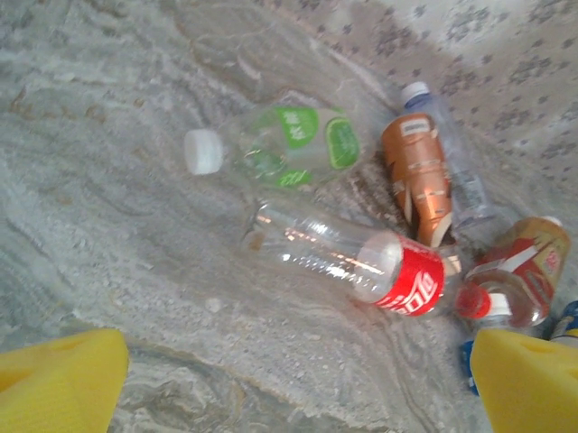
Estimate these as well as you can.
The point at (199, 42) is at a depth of 33.9 cm.
